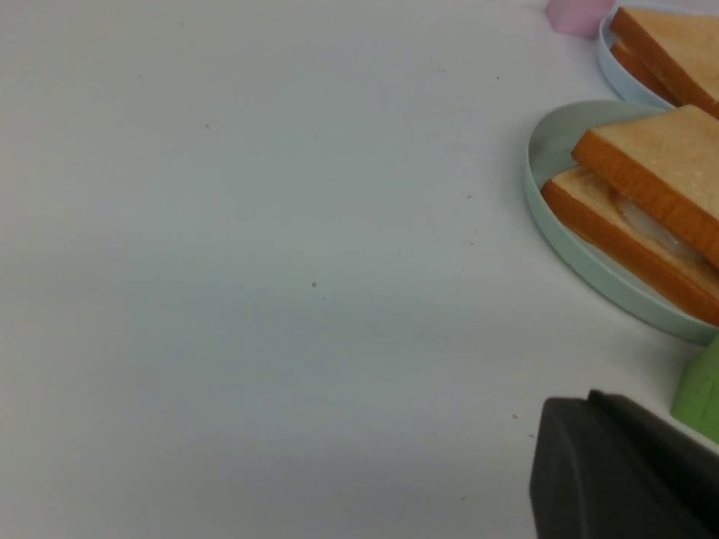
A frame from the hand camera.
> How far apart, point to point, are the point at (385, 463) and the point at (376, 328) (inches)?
2.4
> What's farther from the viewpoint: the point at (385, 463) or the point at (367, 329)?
point at (367, 329)
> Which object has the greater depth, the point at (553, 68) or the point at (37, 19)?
point at (553, 68)
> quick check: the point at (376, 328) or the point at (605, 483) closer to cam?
point at (605, 483)
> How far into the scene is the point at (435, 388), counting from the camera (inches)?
10.5
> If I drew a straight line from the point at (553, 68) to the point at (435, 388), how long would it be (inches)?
12.0
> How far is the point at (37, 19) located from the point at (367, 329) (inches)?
10.5
